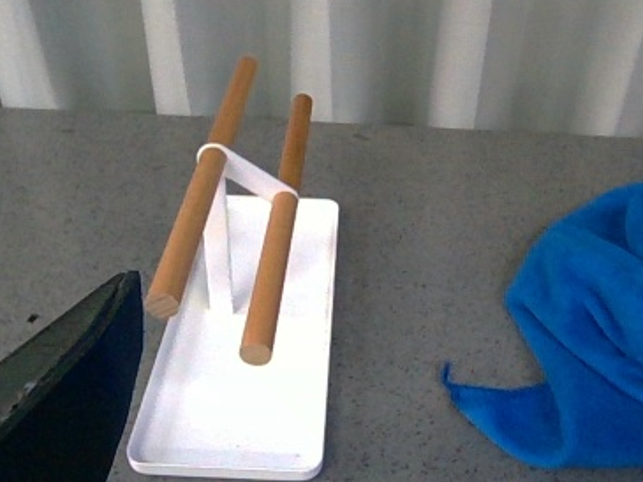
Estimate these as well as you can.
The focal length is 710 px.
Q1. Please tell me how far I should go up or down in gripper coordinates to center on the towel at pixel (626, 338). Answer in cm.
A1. down: 24.4

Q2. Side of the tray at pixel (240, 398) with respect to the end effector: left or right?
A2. left

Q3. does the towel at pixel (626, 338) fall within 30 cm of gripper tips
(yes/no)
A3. No.

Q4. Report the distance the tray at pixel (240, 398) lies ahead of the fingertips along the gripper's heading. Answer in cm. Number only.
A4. 21.6

